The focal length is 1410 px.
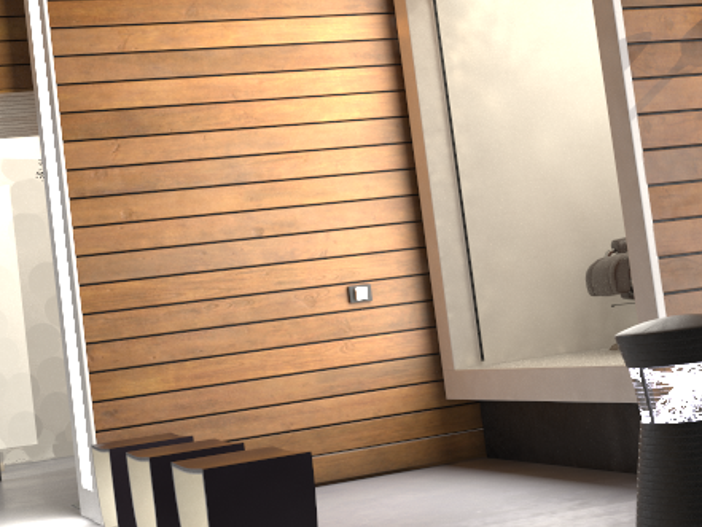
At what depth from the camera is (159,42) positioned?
671 centimetres

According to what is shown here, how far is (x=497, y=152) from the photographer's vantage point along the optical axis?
7077 mm

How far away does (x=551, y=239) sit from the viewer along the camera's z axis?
7.14 m

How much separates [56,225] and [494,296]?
2169 millimetres

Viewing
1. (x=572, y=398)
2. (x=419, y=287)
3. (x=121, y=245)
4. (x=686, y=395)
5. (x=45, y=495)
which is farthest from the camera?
(x=45, y=495)

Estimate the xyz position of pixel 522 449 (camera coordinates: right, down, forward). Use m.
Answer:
(0.82, 0.88, 6.73)

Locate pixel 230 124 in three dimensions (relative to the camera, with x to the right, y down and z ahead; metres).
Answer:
(-0.58, -0.67, 6.79)

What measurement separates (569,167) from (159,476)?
3.15m

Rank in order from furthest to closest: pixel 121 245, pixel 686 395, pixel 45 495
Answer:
1. pixel 45 495
2. pixel 121 245
3. pixel 686 395

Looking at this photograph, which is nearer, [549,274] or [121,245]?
[121,245]

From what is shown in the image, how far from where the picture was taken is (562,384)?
19.3ft

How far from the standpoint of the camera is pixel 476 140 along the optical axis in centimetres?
704

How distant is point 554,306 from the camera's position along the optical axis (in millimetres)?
7114

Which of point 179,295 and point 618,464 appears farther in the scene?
point 179,295

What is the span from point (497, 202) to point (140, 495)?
8.55ft

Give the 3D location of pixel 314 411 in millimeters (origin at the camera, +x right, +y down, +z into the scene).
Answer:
(-176, 711, 6824)

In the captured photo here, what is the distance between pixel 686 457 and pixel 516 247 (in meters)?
4.29

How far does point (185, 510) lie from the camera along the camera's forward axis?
457 cm

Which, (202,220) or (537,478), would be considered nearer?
(537,478)

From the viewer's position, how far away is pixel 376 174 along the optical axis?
7.04m

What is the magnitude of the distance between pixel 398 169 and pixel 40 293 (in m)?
4.59

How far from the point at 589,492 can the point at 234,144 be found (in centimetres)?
248

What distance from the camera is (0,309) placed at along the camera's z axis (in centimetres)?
1045
